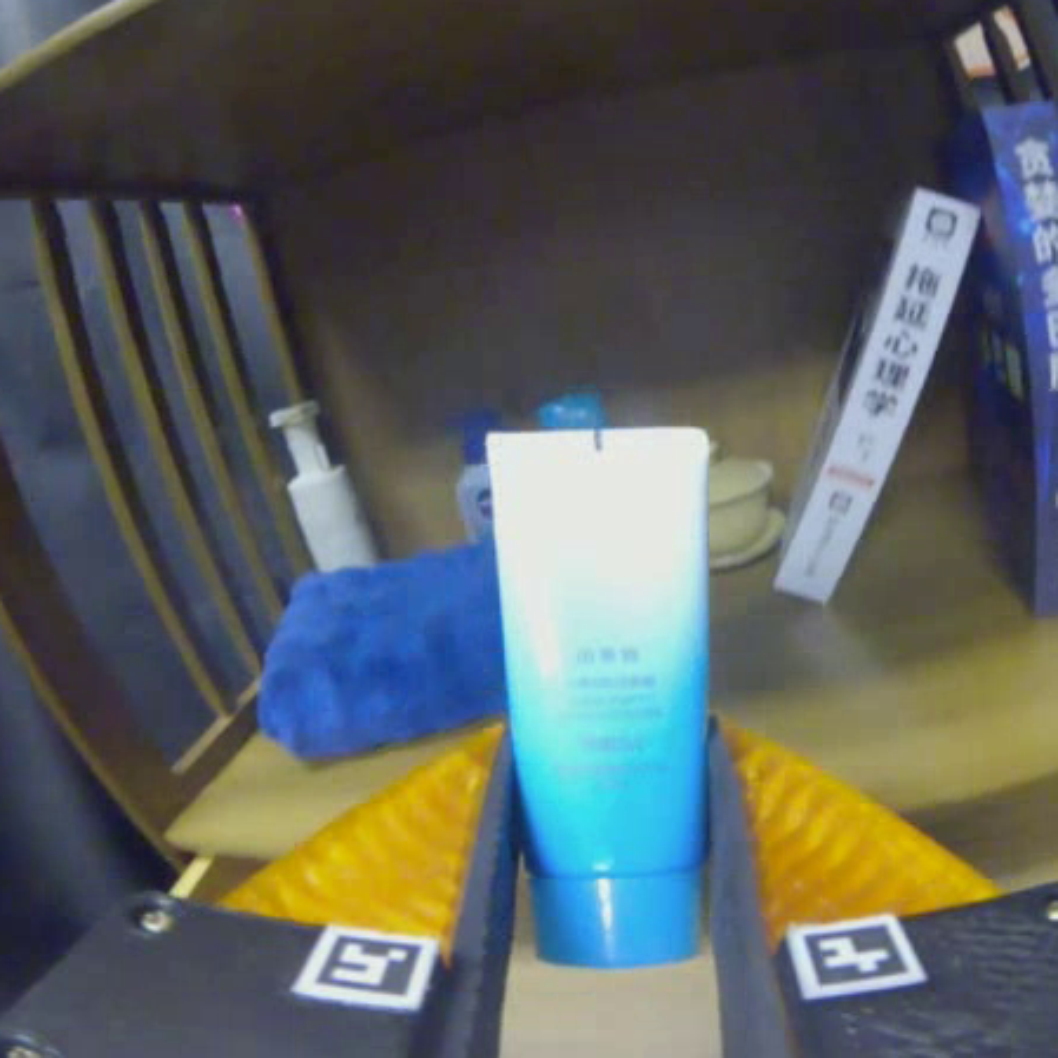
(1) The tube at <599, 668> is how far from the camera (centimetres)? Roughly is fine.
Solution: 12
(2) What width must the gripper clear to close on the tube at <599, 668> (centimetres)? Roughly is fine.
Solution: 3
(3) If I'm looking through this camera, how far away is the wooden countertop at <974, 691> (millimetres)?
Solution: 298
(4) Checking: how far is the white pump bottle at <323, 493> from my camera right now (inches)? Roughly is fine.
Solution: 19
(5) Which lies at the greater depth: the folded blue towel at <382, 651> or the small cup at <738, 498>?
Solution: small cup
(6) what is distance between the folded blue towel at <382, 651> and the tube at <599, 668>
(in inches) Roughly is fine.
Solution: 11
